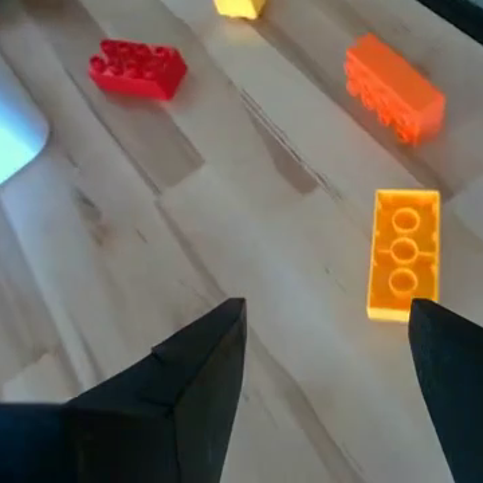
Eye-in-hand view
If a robot mixed up left and right and fetched what it thought was the right one of the orange block @ x=404, y=255 and the red block @ x=141, y=69 in this image, which would it bring, the red block @ x=141, y=69 or the orange block @ x=404, y=255?
the red block
A person stands opposite the camera, facing it. Is 'reach right from the orange block @ x=404, y=255' the right advice for getting the red block @ x=141, y=69?
yes
